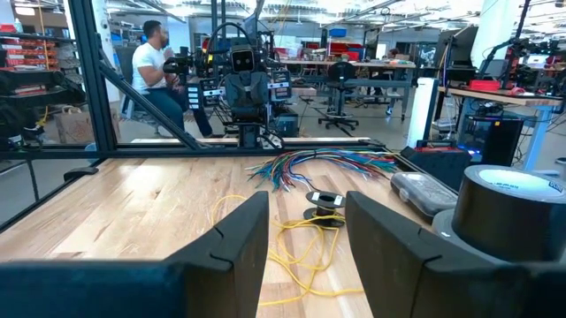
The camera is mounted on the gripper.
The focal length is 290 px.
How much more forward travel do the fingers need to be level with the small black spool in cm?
28.9
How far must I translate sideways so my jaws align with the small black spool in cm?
5.8 to the right
